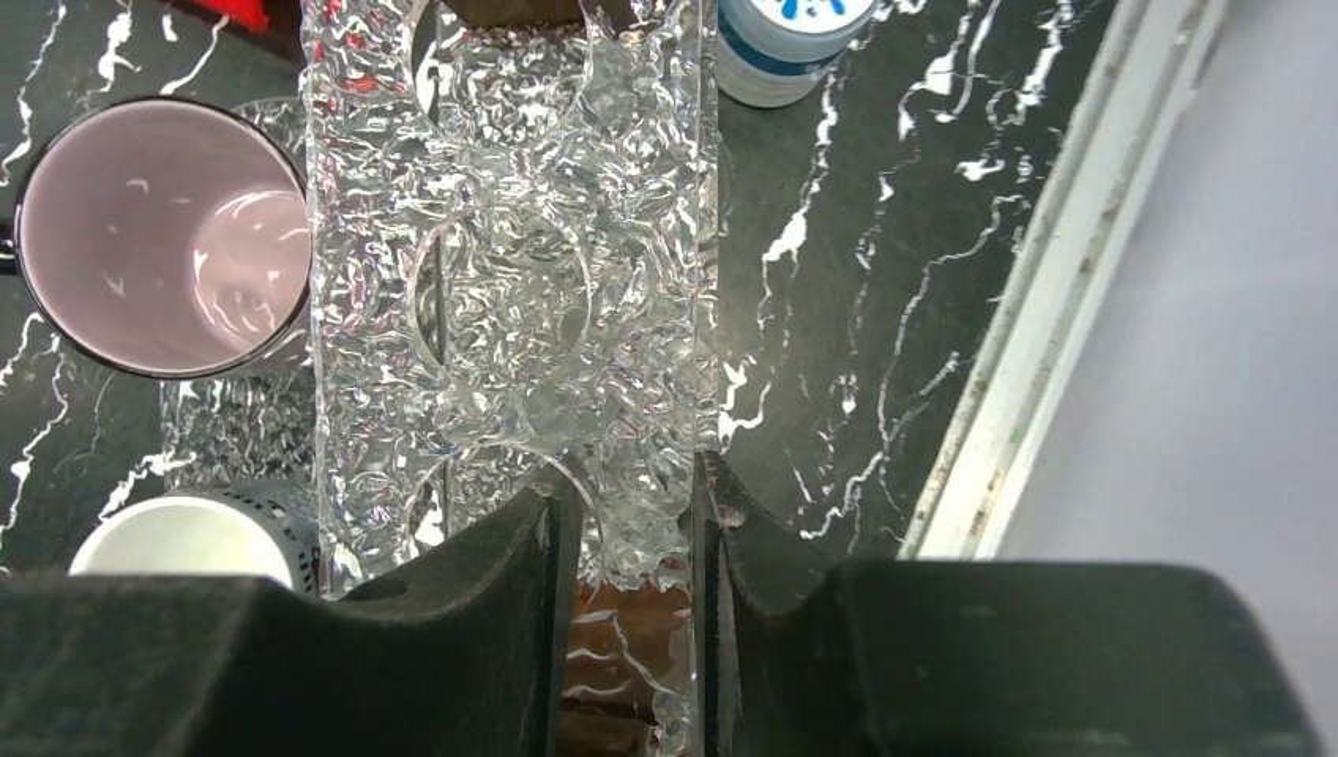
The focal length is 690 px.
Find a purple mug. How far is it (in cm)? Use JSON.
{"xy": [155, 237], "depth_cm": 25.8}
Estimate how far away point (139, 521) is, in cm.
21.2
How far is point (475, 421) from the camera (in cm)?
13.4
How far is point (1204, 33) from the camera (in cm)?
36.4
